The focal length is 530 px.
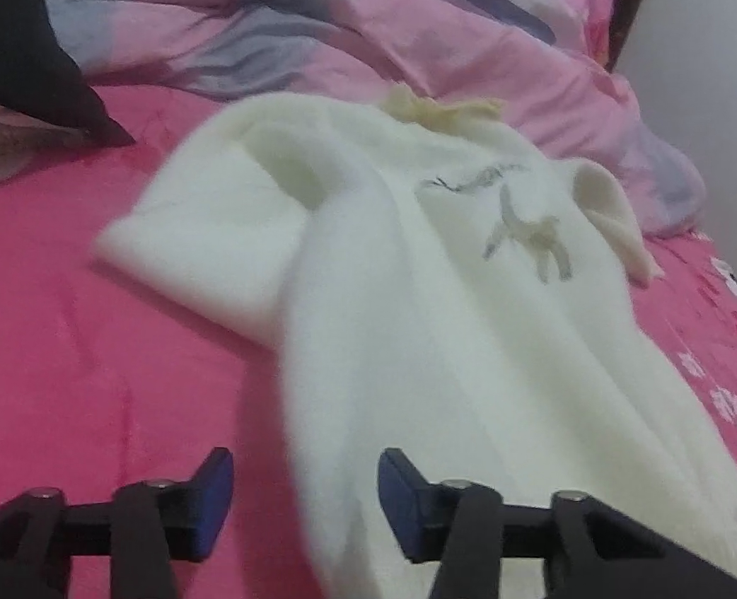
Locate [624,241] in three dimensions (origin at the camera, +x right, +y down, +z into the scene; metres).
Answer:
(0.279, -0.066, 0.521)

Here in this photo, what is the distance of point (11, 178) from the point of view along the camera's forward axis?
31.2 centimetres

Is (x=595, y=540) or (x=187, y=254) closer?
(x=595, y=540)

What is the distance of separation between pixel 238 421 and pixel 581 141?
2.054 feet

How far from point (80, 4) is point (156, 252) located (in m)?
0.468

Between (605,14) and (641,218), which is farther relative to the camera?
(605,14)

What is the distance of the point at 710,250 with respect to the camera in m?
0.877

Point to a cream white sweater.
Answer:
[443,306]

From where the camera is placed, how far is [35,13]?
13.41 inches

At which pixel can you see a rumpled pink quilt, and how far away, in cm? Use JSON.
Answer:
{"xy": [301, 16], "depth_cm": 58.4}

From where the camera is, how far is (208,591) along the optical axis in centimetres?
15.3

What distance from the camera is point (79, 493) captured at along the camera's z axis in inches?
6.32

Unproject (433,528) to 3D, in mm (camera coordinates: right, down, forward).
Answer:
(13, 43, 93)

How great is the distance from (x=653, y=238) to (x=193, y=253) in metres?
0.726

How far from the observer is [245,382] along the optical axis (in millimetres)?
238

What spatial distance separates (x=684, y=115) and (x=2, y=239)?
6.847ft

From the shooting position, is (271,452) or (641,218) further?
(641,218)

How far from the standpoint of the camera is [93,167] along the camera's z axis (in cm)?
36.2

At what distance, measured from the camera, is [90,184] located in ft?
1.112
